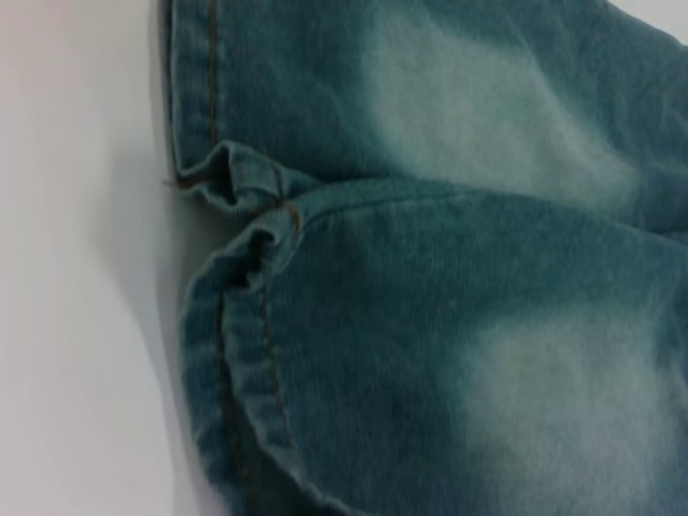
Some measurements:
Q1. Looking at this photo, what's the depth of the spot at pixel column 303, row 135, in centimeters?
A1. 22.8cm

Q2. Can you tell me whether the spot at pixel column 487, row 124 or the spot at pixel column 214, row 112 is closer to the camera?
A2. the spot at pixel column 214, row 112

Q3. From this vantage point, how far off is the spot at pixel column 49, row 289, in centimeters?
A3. 17.4cm

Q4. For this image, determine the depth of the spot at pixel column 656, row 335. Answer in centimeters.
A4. 32.7cm

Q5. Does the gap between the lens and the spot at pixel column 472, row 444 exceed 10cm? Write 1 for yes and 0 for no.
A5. 1

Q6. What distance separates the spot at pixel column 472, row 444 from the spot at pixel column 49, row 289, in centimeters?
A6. 14.9cm

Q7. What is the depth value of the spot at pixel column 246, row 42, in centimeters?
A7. 23.1cm

